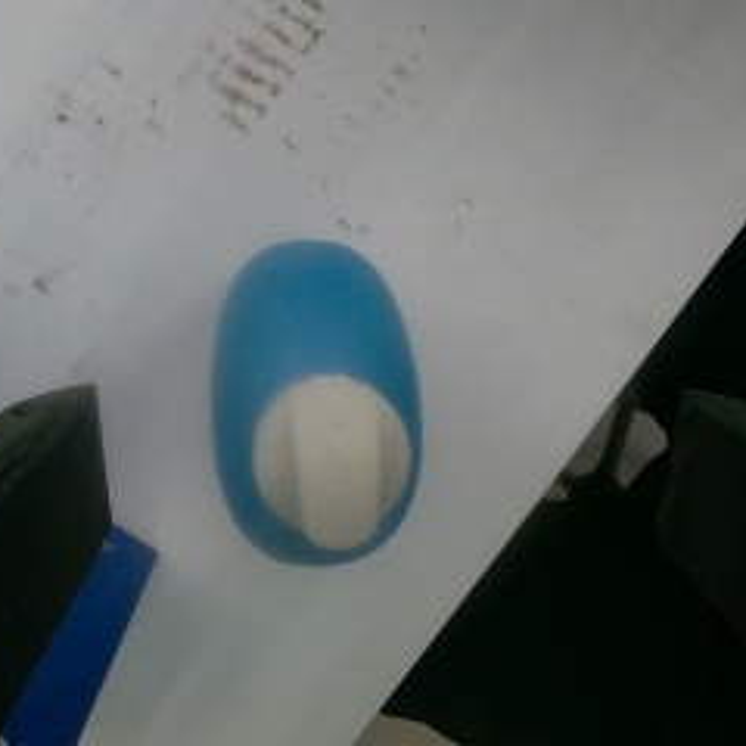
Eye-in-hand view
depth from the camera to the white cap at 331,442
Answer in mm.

130 mm

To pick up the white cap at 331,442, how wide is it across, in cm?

3.1 cm

